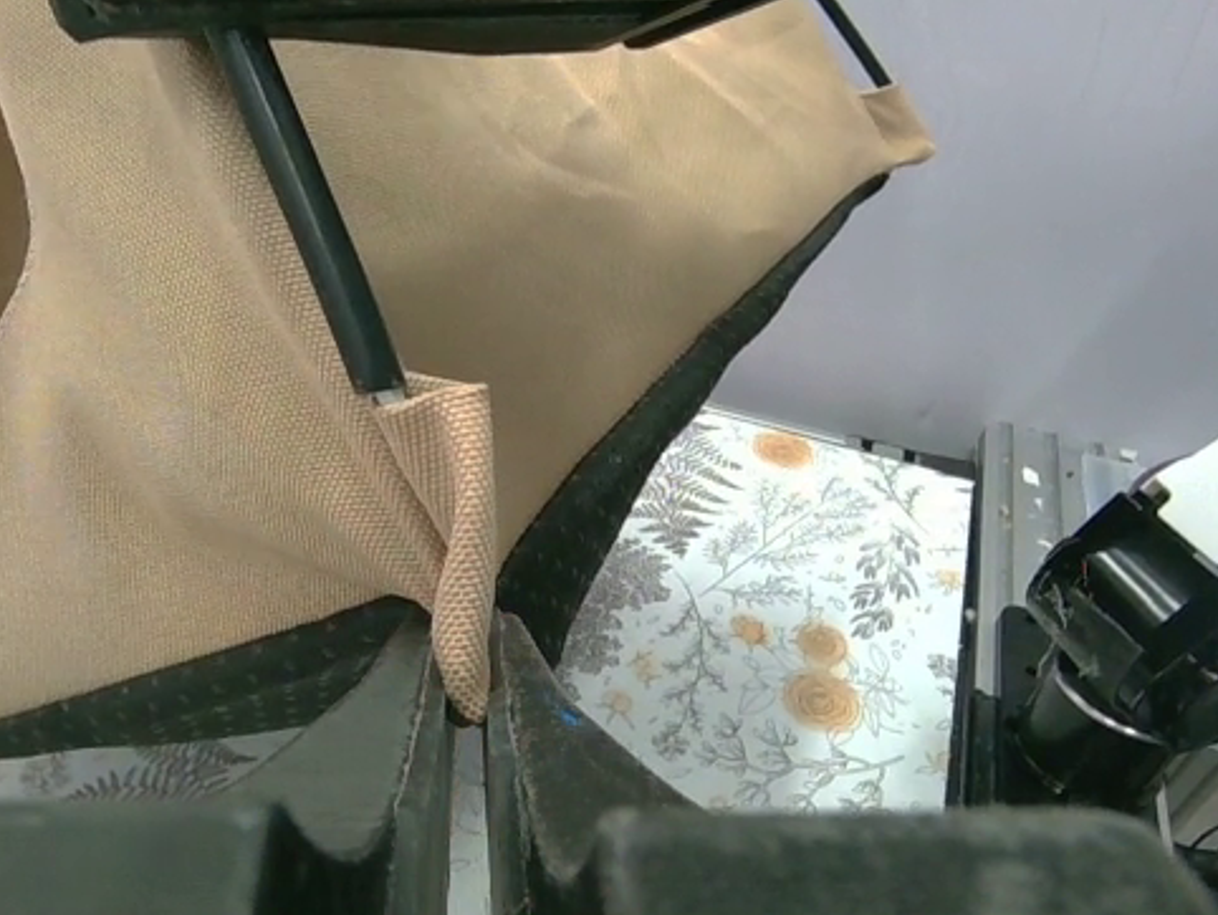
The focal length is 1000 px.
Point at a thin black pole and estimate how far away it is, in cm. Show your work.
Position in the image: (243, 54)
Opposite edges: (235, 30), (389, 401)
Span in pixels = sqrt((389 - 235)^2 + (401 - 30)^2) = 402 px
Real span: about 4.4 cm
Distance from the camera = focal length * real span / span in pixels = 1000 * 4.4 / 402 = 10.9 cm
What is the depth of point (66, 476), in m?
0.157
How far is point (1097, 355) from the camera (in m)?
0.646
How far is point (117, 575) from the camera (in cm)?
16.1
